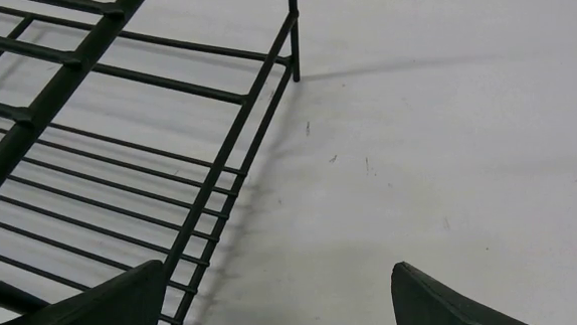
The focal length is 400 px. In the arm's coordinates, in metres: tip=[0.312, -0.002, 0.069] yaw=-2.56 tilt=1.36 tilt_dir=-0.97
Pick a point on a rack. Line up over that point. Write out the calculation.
Rack: pixel (6, 170)
Where the gripper would land: (287, 312)
Error right in the picture ≈ -0.047 m
Error up in the picture ≈ -0.008 m, ignoring height (the point only appears above the landing spot because of the viewpoint)
Picture right, in the arm's axes = (cos(yaw), sin(yaw)) = (cos(-2.56), sin(-2.56)) = (-0.836, -0.549)
Picture up, in the arm's axes = (-sin(yaw), cos(yaw)) = (0.549, -0.836)
Move = error right * picture right + error up * picture up = -0.047 * (-0.836, -0.549) + (-0.008) * (0.549, -0.836) = (0.035, 0.032) m
Target = tip + move = (0.312, -0.002) + (0.035, 0.032) = (0.347, 0.030) m
Length of the move = sqrt(0.035^2 + 0.032^2) = 0.047 m
Lined up before the move (within 0.02 m)? 0.047 >= 0.02, so no
